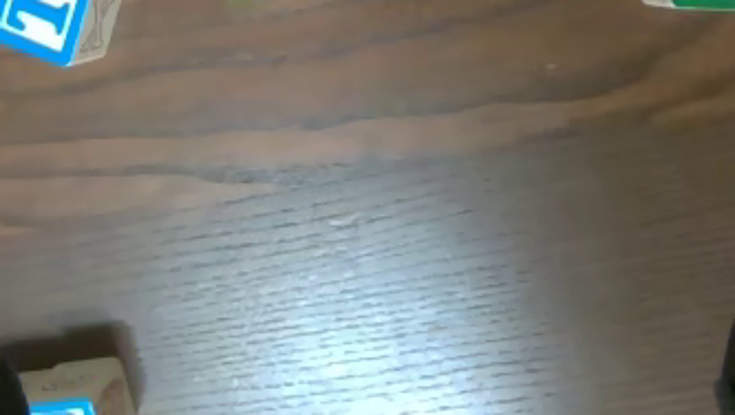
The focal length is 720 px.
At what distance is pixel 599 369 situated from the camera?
0.292 m

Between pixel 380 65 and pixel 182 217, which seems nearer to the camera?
pixel 380 65

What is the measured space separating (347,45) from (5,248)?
163 millimetres

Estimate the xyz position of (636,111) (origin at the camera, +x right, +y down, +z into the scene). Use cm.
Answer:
(9.7, -3.5, 25.9)

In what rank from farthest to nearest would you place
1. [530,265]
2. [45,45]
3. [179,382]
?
1. [179,382]
2. [530,265]
3. [45,45]

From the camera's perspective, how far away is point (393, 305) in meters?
0.288

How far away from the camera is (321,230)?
0.280m

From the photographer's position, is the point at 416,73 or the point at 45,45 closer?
the point at 45,45

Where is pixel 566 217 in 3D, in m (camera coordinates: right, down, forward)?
(0.075, 0.003, 0.273)

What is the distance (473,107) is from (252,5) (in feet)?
0.291

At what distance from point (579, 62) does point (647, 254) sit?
79 mm

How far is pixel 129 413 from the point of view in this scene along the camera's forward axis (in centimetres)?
30.5

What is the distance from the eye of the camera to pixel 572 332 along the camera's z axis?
288 millimetres

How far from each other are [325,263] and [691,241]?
139 mm

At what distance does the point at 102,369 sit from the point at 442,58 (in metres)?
0.183

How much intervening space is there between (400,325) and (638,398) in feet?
0.325

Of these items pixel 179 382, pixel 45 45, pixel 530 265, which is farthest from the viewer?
pixel 179 382

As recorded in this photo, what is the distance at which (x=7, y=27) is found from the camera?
231mm

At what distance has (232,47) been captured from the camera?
0.851 ft

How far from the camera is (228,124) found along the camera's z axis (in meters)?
0.269

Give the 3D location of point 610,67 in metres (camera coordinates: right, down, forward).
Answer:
(0.087, -0.050, 0.254)

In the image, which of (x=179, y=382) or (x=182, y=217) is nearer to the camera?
(x=182, y=217)

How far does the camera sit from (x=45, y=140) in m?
0.275
